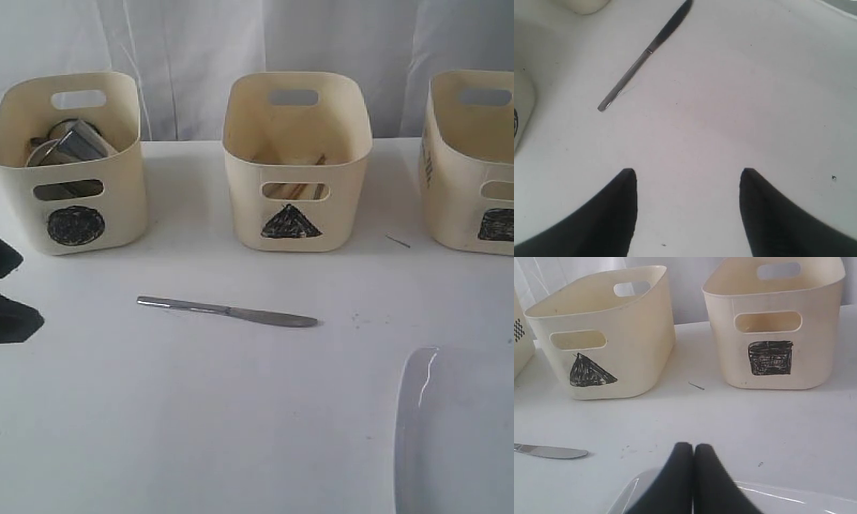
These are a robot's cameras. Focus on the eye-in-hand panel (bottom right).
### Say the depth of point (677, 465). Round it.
4 inches

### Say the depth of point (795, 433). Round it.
16 inches

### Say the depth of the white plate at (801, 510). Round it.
13 inches

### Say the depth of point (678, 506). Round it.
3 inches

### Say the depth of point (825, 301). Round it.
15 inches

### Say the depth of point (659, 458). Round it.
17 inches

